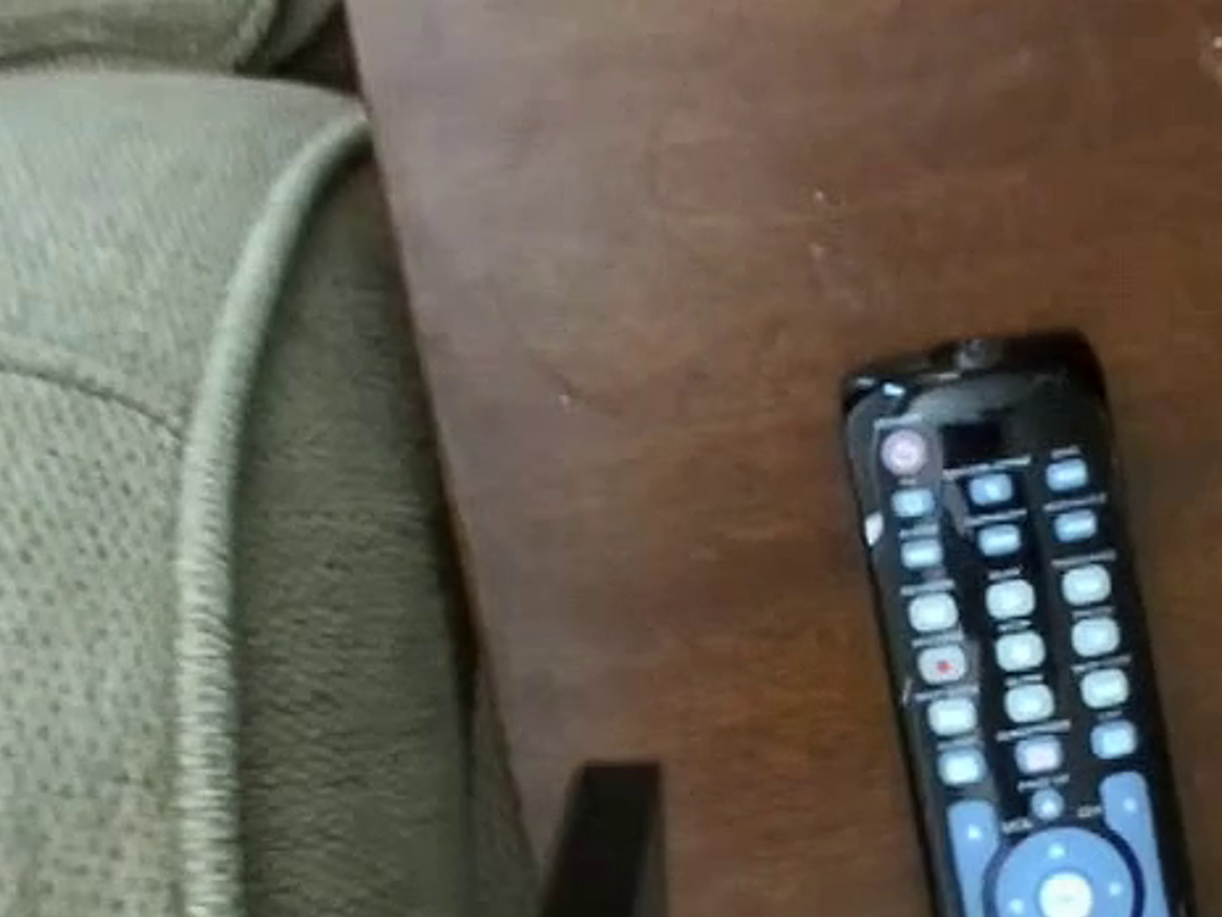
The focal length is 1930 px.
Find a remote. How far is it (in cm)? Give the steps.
Pixel: (975, 422)
Edge pixels: (920, 828), (1173, 781)
Span in pixels = √((1173 - 920)² + (828 - 781)²) = 257 px
Real span ≈ 5.0 cm
Depth = focal length × real span / span in pixels = 1930 × 5.0 / 257 = 37.5 cm
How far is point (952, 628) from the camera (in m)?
0.37
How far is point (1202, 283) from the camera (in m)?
0.39
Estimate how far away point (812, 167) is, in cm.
37.9
